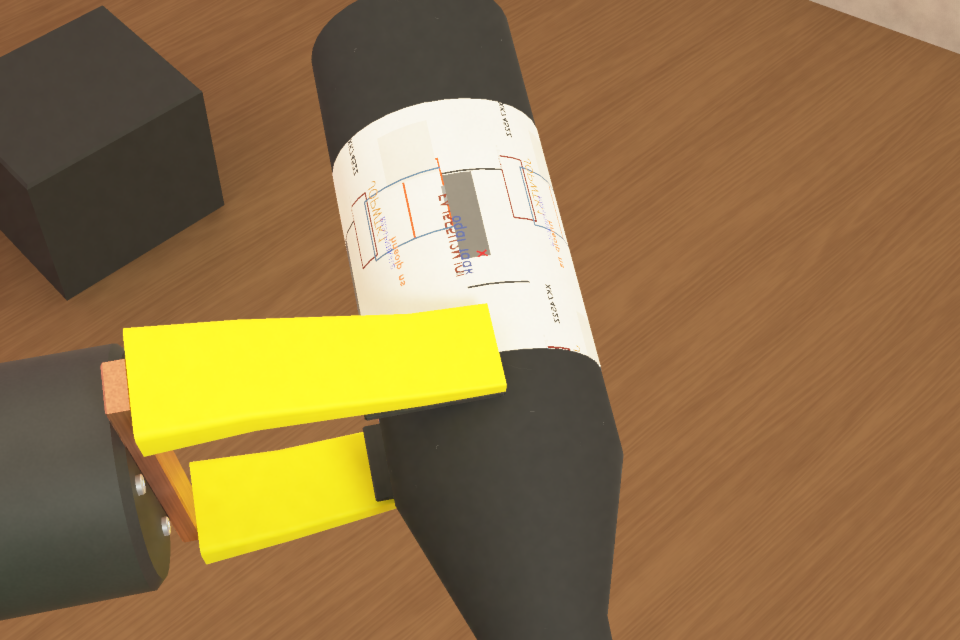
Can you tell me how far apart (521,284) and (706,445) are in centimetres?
143.9

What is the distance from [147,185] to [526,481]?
1601 mm

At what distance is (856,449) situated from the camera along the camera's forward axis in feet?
5.710

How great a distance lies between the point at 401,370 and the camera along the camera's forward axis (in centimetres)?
31.6

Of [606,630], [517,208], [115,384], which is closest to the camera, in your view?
[115,384]

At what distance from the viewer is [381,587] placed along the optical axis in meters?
1.610

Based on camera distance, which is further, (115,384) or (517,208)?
(517,208)

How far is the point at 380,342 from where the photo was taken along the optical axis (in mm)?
318

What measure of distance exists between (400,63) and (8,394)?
0.134m

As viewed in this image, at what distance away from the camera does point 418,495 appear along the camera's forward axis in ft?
1.079

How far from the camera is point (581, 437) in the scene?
32.6cm

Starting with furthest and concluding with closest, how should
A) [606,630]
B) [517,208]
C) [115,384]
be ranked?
[517,208] → [606,630] → [115,384]

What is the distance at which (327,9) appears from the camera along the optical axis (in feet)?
7.394

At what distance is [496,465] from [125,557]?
0.091m

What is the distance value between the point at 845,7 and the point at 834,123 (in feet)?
0.896

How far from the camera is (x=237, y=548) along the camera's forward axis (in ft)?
1.246

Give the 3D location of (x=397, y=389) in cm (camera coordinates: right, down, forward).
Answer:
(-1.9, 1.6, 31.3)

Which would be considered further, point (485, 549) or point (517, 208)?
point (517, 208)

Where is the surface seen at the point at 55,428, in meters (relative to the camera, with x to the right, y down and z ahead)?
(-0.099, 0.025, 0.315)

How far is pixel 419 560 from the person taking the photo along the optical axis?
163.3cm

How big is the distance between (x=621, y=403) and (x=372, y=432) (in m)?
1.414

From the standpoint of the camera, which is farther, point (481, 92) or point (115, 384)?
point (481, 92)

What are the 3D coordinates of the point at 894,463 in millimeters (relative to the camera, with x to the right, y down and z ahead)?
(530, 184, 1729)
